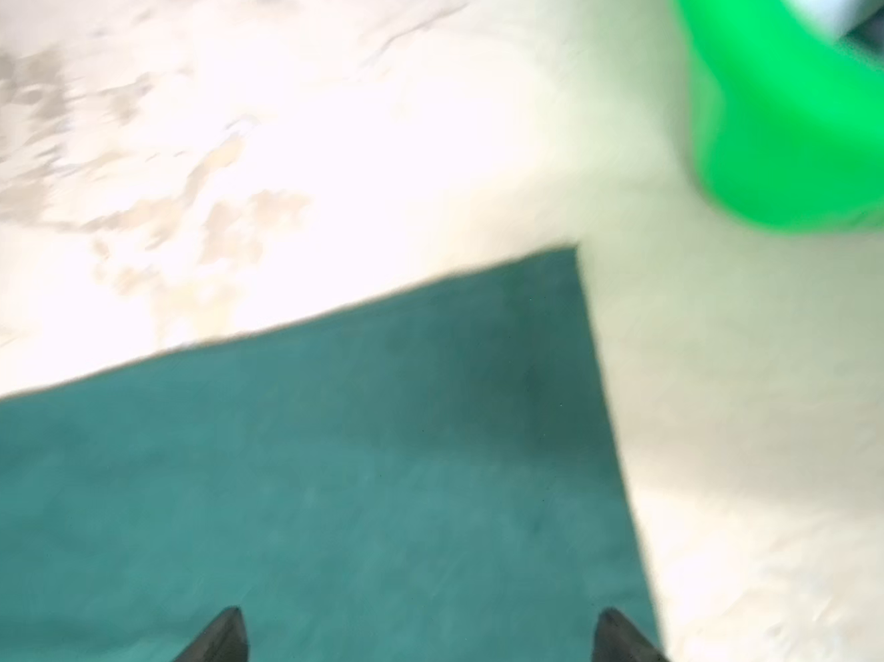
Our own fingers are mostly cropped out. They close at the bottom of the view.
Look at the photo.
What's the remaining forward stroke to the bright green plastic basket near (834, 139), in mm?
around 29 mm

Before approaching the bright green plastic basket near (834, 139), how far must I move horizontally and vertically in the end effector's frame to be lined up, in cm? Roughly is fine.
right by 8 cm, up by 9 cm

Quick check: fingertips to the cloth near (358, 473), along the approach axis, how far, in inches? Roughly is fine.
around 4 in

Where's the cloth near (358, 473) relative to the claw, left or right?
left

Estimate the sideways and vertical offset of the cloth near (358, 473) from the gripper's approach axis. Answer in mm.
left by 24 mm, down by 27 mm

